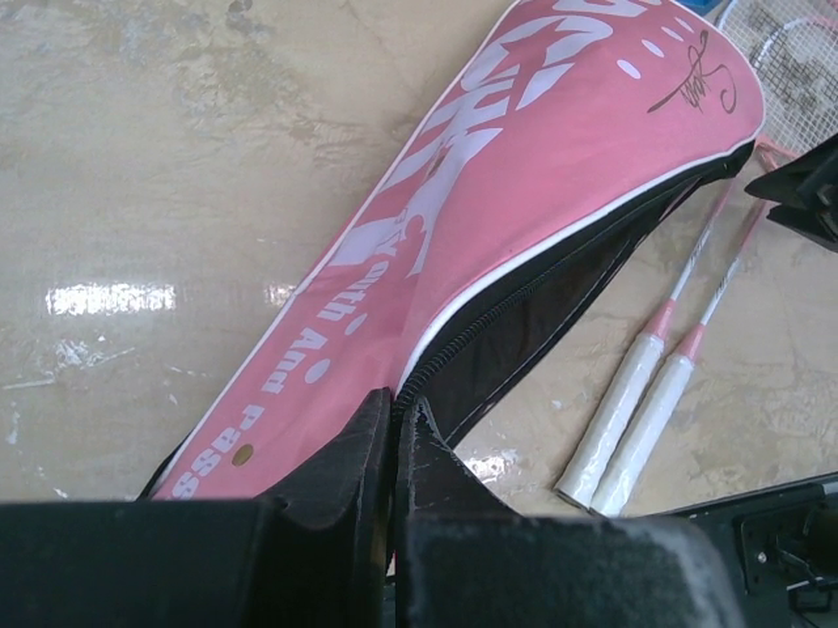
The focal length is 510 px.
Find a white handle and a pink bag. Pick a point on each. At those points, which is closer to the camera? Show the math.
White handle: at (580, 478), depth ≈ 41.1 cm
Pink bag: at (595, 110), depth ≈ 23.8 cm
Comparison: 23.8 < 41.1
Answer: pink bag
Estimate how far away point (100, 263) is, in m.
0.331
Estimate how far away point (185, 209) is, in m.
0.352
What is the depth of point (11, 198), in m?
0.319
